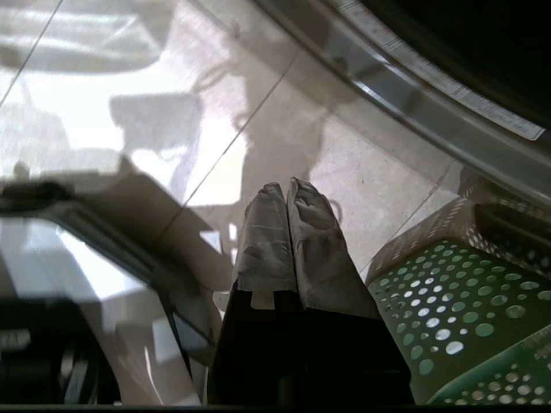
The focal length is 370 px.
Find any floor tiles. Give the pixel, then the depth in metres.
127,114, 0.599 m
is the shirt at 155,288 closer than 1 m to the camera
I can't find the shirt in this picture.
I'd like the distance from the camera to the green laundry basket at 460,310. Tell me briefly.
Roughly 0.483 m from the viewpoint.
